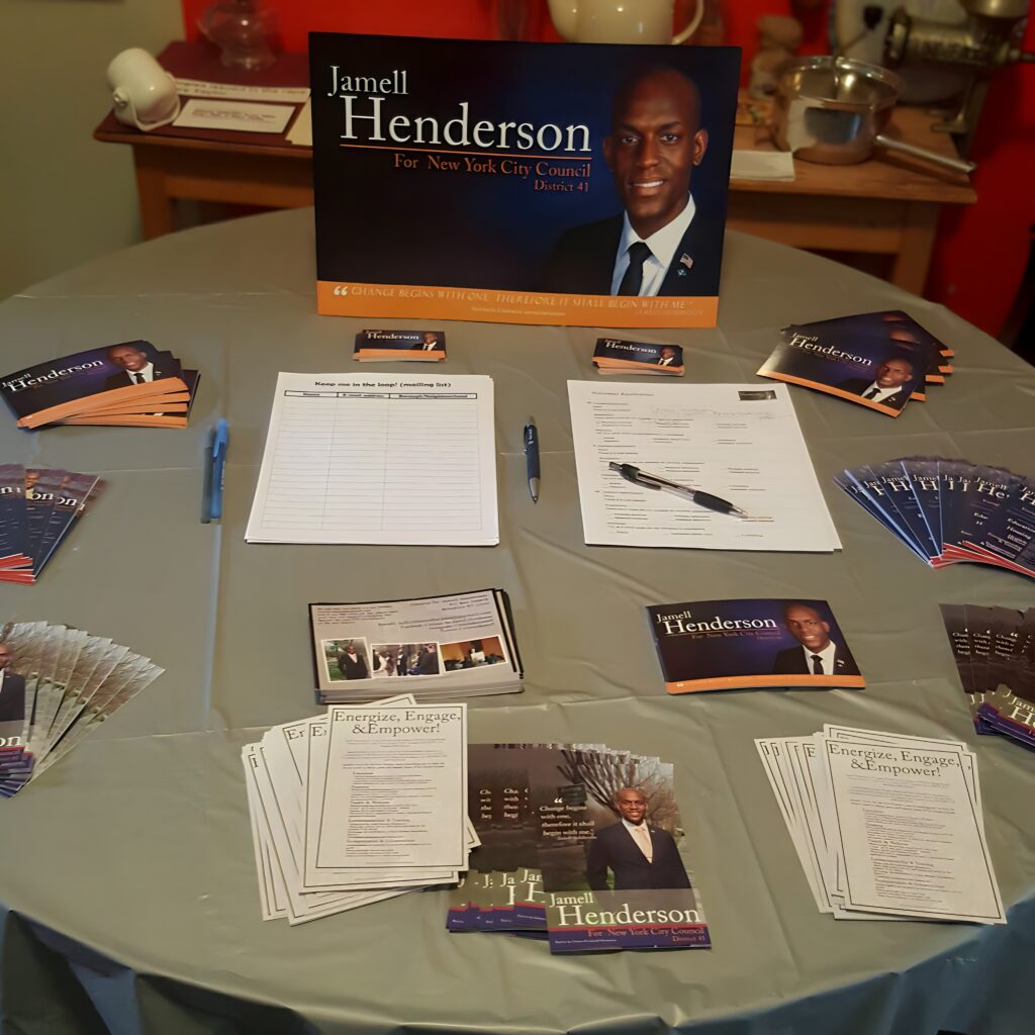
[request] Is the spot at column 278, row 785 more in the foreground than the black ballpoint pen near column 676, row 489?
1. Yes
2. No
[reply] 1
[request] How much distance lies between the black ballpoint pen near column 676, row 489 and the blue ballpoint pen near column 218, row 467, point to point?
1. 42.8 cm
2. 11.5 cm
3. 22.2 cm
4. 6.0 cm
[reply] 1
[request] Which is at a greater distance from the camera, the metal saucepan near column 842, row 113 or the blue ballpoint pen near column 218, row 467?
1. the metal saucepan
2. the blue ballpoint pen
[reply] 1
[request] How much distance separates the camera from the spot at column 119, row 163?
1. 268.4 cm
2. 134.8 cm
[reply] 1
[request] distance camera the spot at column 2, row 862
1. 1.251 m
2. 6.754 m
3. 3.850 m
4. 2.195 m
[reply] 1
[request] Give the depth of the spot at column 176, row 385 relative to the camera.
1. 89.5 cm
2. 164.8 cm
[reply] 2
